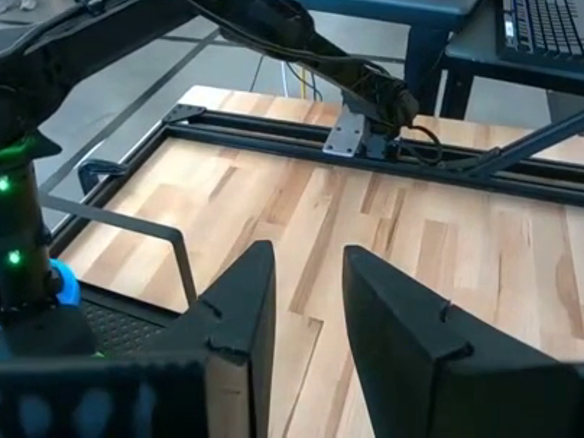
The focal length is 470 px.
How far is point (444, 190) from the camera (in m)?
0.674
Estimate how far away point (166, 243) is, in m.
0.626
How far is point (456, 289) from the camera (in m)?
0.540
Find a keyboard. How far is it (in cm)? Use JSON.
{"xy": [544, 39], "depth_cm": 91.1}
